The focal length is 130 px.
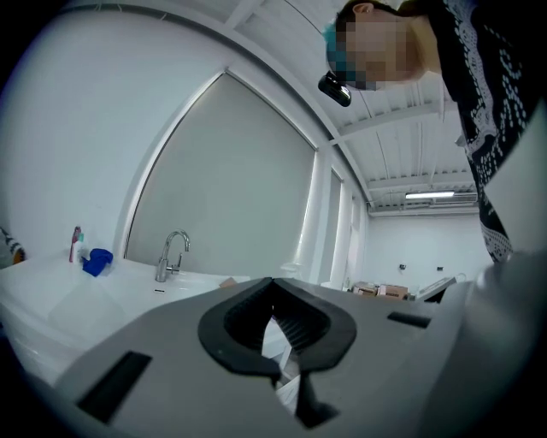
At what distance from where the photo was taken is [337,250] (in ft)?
7.402

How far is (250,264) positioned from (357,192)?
3.119m

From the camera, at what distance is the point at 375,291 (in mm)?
2006

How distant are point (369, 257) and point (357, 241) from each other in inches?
49.34

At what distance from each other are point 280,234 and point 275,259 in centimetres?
25.6

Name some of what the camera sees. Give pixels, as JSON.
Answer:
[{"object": "strip light", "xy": [431, 196]}]

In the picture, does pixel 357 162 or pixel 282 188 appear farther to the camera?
pixel 357 162

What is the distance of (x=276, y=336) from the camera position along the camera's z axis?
312mm

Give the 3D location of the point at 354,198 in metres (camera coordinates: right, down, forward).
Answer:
(2.208, -0.483, 3.088)

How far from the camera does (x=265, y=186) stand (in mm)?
1173

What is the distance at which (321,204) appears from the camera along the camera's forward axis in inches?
61.87

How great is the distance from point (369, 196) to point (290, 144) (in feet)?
10.014

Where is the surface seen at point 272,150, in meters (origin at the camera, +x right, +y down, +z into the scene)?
(0.006, -0.678, 1.239)

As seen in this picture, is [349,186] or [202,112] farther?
[349,186]

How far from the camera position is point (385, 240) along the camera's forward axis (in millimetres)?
3156

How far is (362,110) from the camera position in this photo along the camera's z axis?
1.277 meters

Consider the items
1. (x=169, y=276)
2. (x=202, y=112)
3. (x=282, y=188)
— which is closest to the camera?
(x=169, y=276)

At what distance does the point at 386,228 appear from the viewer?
323.1cm
